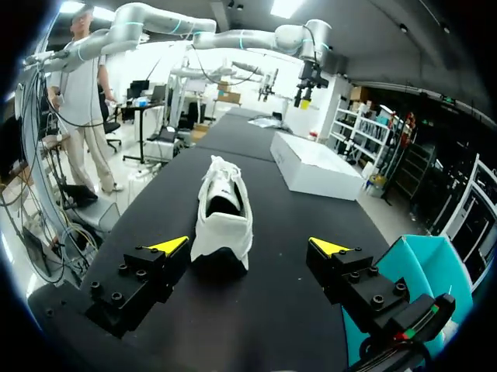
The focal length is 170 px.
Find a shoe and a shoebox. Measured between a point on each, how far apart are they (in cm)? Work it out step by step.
Shoe: at (223, 226), depth ≈ 18.3 cm
Shoebox: at (311, 170), depth ≈ 46.5 cm
Difference in the image plane ≈ 23.2 cm
Depth difference = 46.5 - 18.3 = 28.2 cm
Distance = sqrt(difference in the image plane^2 + depth difference^2) = sqrt(23.2^2 + 28.2^2) = 36.5 cm
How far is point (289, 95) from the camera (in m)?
3.820
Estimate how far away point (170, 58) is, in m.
3.024
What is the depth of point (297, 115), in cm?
406.9
